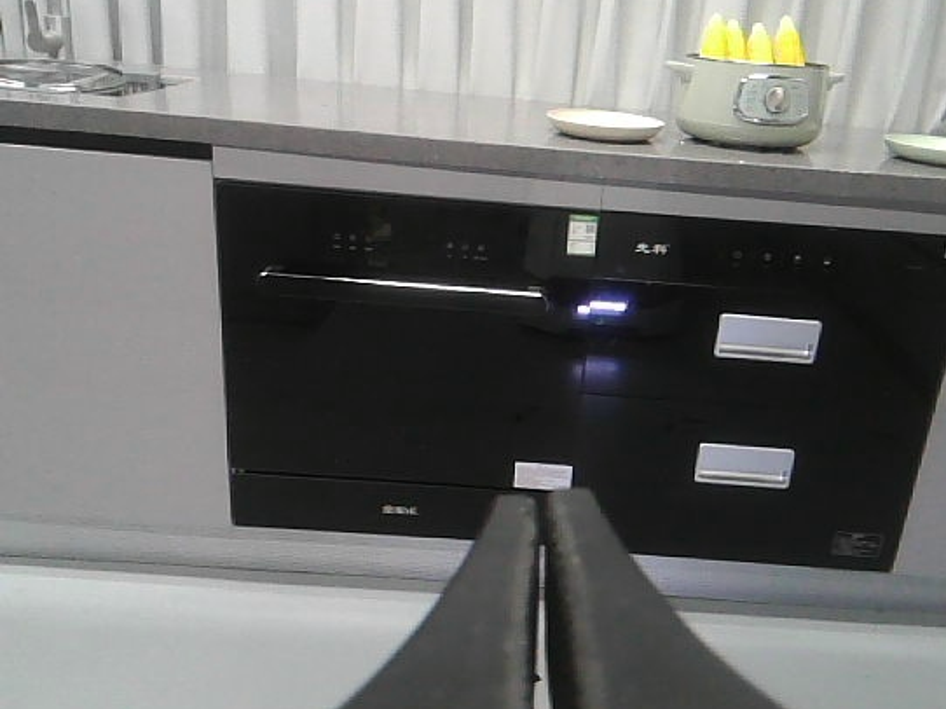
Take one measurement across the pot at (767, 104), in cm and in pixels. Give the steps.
Physical size ≈ 22.8 cm
Edge pixels: (680, 98), (823, 108)
Size in pixels = √((823 − 680)² + (108 − 98)²) = 143 px
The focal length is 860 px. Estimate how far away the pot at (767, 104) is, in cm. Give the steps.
Distance from the camera = focal length × physical size / size in pixels = 860 × 22.8 / 143 = 137.1 cm
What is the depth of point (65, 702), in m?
1.25
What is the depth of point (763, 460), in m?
1.49
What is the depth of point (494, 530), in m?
0.10
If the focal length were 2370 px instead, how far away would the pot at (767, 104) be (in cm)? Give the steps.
Distance from the camera = focal length × physical size / size in pixels = 2370 × 22.8 / 143 = 377.9 cm
